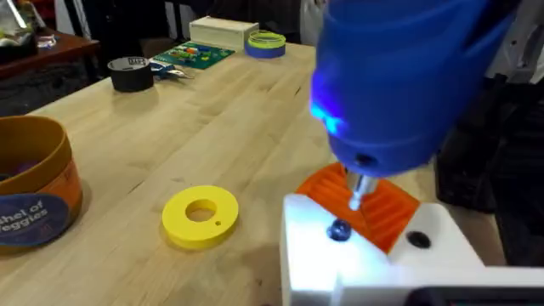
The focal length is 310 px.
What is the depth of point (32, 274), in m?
0.310
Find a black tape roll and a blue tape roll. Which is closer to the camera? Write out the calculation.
Black tape roll: pixel (129, 68), depth: about 67.6 cm
Blue tape roll: pixel (256, 52), depth: about 86.9 cm
Compare the depths: 67.6 < 86.9
Closer: black tape roll
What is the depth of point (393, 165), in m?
0.116
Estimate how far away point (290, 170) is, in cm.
46.0
